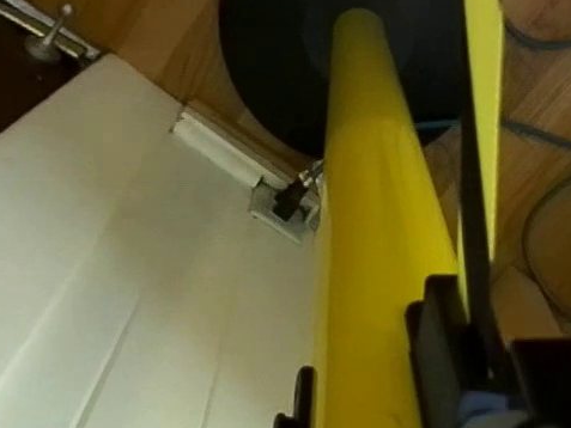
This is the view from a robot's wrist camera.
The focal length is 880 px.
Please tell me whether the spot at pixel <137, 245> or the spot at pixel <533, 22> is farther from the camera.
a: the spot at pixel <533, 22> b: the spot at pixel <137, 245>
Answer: a
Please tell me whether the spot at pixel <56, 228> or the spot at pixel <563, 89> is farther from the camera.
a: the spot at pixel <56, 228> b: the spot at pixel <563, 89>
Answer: b
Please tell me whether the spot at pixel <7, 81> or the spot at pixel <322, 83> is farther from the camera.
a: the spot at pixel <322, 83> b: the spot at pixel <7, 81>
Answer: a
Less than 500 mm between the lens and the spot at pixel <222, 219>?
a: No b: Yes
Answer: a
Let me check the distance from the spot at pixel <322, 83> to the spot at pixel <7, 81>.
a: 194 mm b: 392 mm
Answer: b
